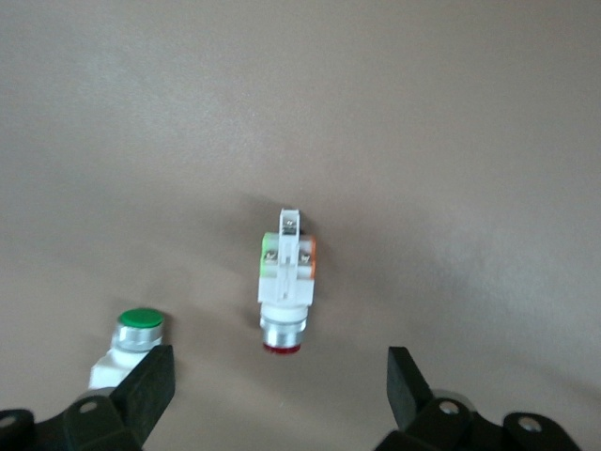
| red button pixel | (283, 281) |
